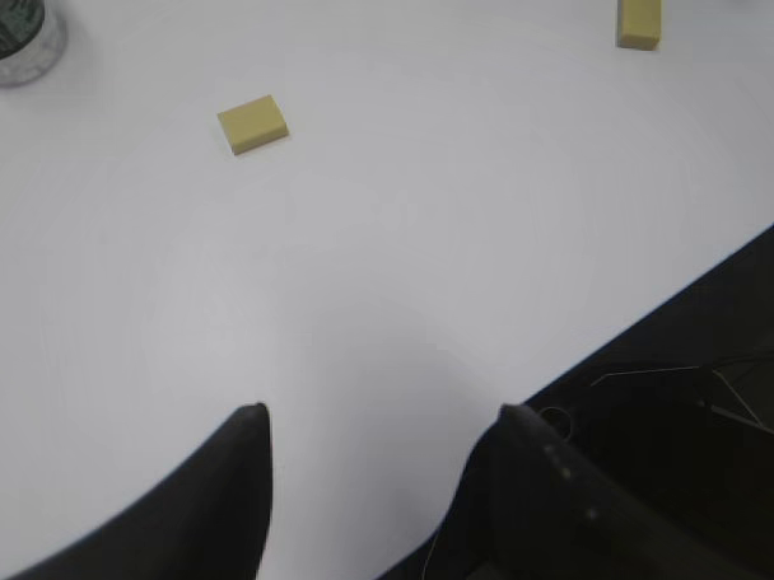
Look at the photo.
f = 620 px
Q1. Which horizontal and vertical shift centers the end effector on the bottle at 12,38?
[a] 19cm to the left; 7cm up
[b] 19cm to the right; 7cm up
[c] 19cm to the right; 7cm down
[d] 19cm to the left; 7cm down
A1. [a]

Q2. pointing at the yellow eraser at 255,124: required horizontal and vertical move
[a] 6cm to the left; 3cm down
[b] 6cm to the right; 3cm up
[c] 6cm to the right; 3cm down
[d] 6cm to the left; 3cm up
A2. [d]

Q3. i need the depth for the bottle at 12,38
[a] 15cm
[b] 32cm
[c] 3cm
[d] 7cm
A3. [b]

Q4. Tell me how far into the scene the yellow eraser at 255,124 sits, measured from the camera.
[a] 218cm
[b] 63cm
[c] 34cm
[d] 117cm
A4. [c]

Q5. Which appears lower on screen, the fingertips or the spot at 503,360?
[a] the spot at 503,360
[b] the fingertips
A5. [b]

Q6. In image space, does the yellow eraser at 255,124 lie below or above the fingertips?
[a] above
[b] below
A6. [a]

